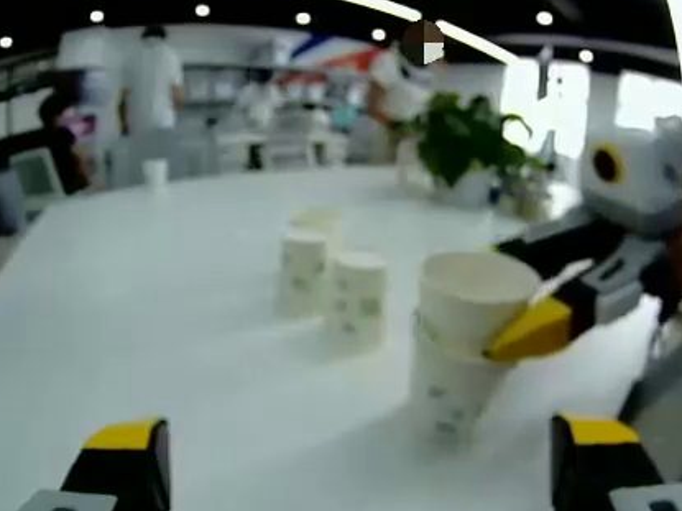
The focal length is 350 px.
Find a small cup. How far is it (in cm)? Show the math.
Location: (303, 263)
Edge pixels: (299, 316), (304, 231)
Span in pixels = √((304 - 299)² + (316 - 231)²) = 85 px
Physical span ≈ 9.0 cm
Depth = focal length × physical span / span in pixels = 350 × 9.0 / 85 = 37.1 cm
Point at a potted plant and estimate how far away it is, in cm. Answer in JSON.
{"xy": [467, 155], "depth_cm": 81.3}
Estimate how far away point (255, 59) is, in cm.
456.3
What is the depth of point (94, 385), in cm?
23.4
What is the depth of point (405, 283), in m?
0.458
